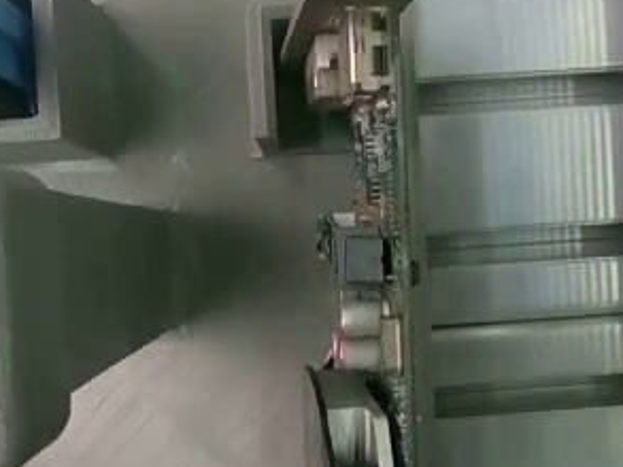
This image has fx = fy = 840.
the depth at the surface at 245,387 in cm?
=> 21.4cm.
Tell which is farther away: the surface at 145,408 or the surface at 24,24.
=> The farther one is the surface at 145,408.
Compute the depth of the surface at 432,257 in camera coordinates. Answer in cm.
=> It's roughly 21.9cm from the lens.
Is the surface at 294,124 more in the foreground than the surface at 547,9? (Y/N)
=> Y
